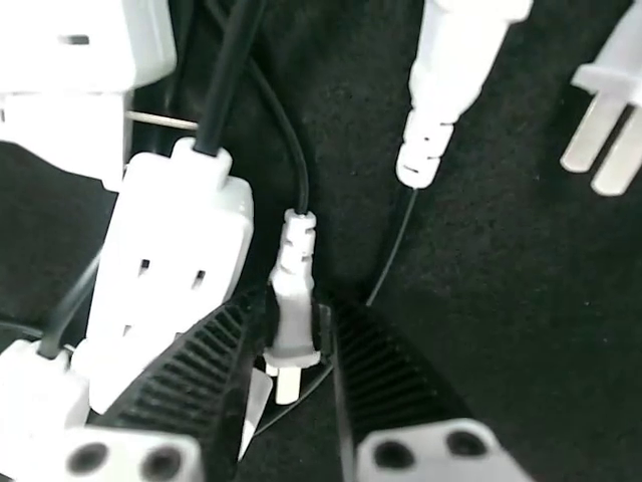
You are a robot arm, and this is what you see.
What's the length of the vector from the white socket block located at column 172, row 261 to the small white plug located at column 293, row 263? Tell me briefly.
That's roughly 0.032 metres.
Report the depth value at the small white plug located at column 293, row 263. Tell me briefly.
About 0.125 metres from the camera.
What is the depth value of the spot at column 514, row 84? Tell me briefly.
0.115 metres from the camera.
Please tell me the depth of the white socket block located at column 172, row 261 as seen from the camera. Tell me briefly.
Maybe 0.119 metres.
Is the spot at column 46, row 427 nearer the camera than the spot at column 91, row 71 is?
no
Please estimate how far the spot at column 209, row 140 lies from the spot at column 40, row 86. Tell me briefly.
About 0.037 metres apart.
